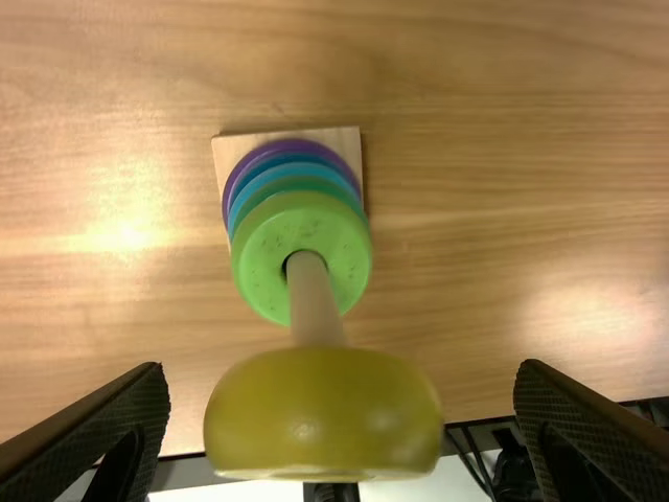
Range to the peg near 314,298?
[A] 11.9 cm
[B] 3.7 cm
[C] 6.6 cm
A
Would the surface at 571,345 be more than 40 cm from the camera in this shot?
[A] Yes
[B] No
B
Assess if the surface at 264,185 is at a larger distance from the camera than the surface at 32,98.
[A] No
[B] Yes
A
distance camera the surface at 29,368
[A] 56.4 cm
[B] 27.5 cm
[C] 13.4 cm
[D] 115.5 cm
B
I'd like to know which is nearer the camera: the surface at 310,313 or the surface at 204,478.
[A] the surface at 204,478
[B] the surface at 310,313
B
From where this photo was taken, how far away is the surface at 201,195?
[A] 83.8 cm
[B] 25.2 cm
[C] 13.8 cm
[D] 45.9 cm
B
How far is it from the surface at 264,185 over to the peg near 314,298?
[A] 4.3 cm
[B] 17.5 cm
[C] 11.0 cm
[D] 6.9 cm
D
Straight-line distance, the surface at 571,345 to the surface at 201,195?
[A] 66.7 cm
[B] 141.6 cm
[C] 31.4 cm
C
